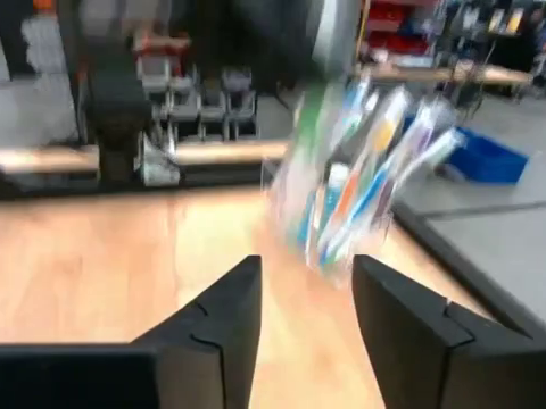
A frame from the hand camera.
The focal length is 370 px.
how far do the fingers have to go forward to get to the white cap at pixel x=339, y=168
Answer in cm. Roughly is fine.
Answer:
30 centimetres in the pointing direction.
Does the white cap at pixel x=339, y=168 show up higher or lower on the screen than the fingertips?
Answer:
In the camera image, the white cap at pixel x=339, y=168 appears higher than the fingertips.
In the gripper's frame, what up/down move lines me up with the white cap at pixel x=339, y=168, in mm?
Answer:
You'd move 48 millimetres down.
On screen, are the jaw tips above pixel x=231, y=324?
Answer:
Yes.
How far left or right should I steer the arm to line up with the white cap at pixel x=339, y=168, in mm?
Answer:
Looks like 63 millimetres right.
